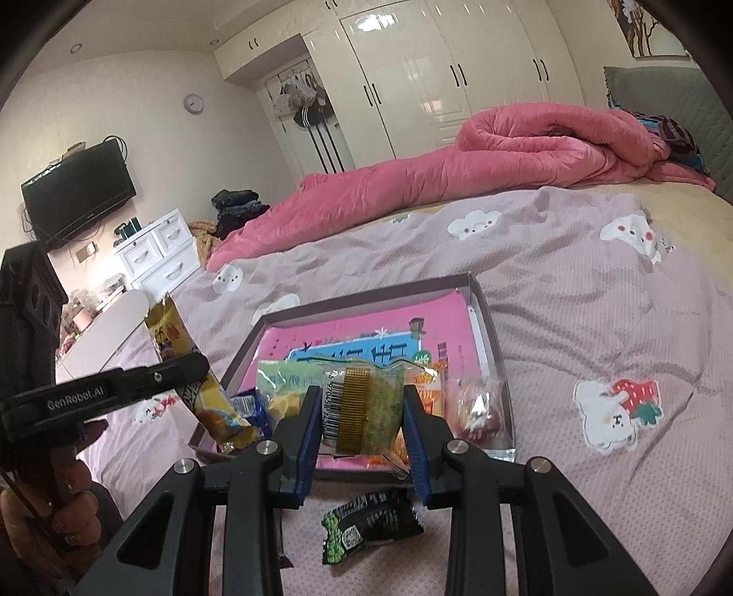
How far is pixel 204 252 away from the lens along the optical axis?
150.6cm

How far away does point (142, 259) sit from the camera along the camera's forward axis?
1164 mm

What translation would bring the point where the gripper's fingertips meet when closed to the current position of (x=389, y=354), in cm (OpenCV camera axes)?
(2.6, -0.1, 16.5)

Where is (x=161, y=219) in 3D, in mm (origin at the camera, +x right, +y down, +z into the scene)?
(-1187, -595, 1268)

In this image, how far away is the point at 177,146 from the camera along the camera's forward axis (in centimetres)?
157.8

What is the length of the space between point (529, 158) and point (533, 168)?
0.037 m

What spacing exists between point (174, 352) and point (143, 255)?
1.537 m

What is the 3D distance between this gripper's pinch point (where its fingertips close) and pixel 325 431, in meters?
0.030

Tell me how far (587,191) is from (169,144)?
2568mm

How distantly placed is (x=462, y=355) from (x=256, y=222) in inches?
35.36

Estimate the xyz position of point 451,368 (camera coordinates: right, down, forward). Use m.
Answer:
(0.082, 0.045, 0.250)

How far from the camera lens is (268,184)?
2.717 meters

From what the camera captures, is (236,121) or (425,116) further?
(236,121)

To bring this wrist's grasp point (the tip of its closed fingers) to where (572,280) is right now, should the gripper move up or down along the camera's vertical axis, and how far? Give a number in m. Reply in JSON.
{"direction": "up", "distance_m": 0.081}

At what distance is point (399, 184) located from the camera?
67.5 cm

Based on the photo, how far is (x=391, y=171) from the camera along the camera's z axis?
2.279 feet

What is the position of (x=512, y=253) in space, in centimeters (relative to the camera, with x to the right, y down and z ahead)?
(20.2, -9.1, 33.4)

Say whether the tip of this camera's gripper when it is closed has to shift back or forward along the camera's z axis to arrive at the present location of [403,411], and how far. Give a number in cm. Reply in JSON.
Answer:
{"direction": "back", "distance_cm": 2.3}

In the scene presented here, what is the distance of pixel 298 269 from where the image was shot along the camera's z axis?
0.530 m

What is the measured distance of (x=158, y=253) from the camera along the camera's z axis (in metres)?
1.263

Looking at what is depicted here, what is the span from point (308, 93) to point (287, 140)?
0.691 metres

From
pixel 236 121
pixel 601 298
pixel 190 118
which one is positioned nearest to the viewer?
pixel 601 298

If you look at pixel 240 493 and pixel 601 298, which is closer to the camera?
pixel 240 493

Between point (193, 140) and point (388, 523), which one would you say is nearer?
point (388, 523)

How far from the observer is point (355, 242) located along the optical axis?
0.535m

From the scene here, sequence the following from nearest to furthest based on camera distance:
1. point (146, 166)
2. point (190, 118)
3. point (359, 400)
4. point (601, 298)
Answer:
point (359, 400) → point (601, 298) → point (146, 166) → point (190, 118)

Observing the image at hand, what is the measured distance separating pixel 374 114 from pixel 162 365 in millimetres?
2673
